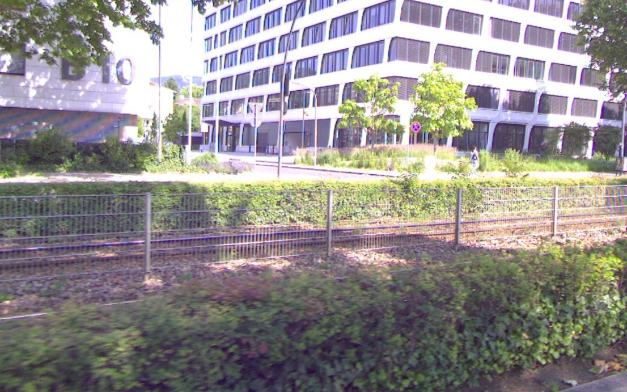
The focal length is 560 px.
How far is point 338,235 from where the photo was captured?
901 centimetres

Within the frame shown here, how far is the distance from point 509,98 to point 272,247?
58421mm

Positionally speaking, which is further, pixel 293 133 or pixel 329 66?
pixel 293 133

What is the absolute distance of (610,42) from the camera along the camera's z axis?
155ft

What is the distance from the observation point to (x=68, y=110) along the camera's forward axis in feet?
99.9

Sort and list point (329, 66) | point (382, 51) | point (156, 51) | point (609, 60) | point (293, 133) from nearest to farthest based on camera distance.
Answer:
point (156, 51) → point (609, 60) → point (382, 51) → point (329, 66) → point (293, 133)

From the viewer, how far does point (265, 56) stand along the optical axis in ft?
239

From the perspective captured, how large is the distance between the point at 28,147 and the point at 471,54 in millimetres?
45931

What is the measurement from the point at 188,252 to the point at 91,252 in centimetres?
119

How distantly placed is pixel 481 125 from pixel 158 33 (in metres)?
44.9

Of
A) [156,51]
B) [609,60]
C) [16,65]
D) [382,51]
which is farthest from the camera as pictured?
[382,51]

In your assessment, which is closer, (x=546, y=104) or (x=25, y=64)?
(x=25, y=64)

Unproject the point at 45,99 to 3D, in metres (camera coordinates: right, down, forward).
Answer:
(-14.49, -4.99, 29.15)

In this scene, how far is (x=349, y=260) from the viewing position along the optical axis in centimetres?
730

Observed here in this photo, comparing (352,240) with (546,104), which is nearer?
(352,240)

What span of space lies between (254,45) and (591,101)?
141 ft

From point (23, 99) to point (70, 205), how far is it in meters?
23.5

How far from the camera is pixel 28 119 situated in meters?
29.3

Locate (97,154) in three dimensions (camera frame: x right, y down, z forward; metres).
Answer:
(-9.96, -1.84, 25.16)

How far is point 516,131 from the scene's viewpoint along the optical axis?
62.2 metres

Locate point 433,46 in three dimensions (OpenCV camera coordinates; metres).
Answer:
(11.77, -14.10, 54.78)

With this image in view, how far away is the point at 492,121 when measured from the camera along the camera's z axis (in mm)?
60426

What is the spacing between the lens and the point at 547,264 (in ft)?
13.2
